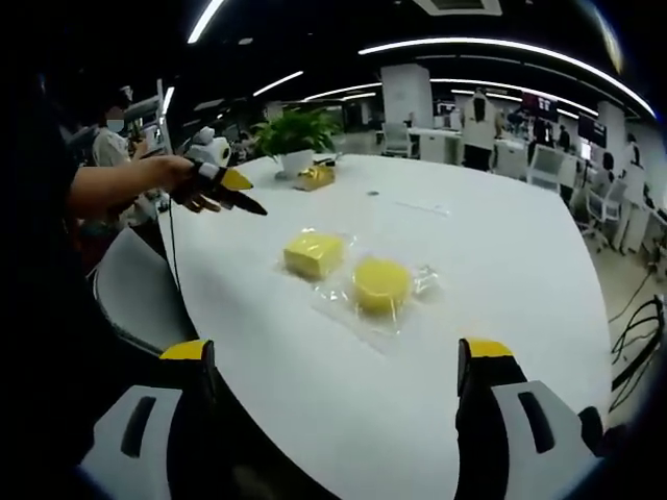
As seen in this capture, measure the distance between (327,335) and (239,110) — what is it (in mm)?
5518

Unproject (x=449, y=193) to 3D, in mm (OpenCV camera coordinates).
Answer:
(361, -169, 617)

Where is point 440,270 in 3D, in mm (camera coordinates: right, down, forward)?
(174, 39, 336)

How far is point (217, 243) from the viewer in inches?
20.91

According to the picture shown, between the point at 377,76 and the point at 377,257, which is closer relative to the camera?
the point at 377,257

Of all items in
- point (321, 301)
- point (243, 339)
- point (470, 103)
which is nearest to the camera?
point (243, 339)

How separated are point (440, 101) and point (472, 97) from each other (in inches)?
137.14

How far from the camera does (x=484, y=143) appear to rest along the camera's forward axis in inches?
73.36

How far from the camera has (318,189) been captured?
0.775 metres

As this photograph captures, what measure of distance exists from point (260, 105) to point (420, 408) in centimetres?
566.3

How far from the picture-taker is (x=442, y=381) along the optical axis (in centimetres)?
18.4

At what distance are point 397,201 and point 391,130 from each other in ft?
9.941

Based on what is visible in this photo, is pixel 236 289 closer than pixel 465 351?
No

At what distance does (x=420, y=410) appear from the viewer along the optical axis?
6.36 inches

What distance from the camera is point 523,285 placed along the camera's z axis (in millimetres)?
262

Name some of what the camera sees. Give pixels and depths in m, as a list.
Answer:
- white table (500, 260): 0.324 m
- potted plant (297, 130): 0.804 m
- round block (381, 282): 0.288 m
- square block (313, 253): 0.356 m
- gold box (316, 175): 0.768 m

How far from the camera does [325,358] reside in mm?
235

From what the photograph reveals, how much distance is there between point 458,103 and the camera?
13.388ft
